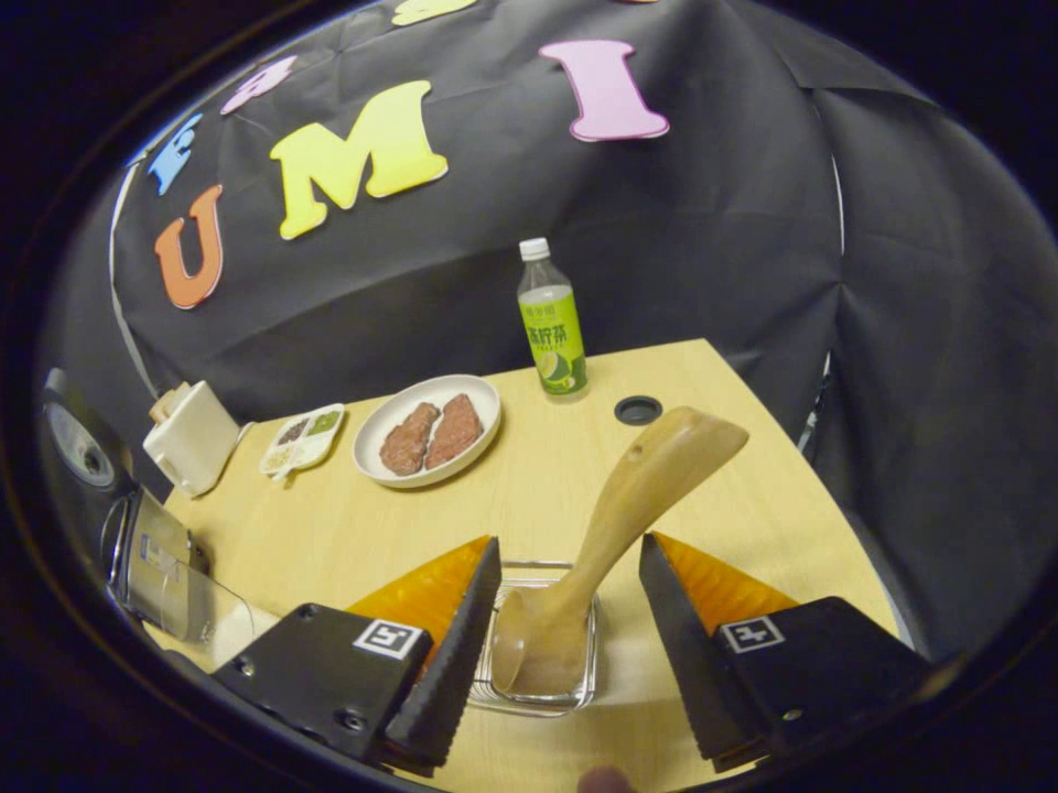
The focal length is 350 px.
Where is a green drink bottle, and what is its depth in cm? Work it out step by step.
Position in the image: (550, 325)
Edge pixels: (523, 322), (577, 310)
Span in pixels = sqrt((577 - 523)^2 + (322 - 310)^2) = 55 px
Actual span: about 6.0 cm
Distance = focal length * actual span / span in pixels = 350 * 6.0 / 55 = 38.2 cm
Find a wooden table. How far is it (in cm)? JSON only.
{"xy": [561, 463], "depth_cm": 34.6}
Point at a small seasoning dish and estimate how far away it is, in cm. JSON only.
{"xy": [302, 437], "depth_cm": 46.1}
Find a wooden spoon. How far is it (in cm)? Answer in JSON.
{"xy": [627, 496], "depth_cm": 11.2}
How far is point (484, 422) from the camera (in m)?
0.412
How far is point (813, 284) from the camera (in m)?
0.555
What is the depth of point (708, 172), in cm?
45.0
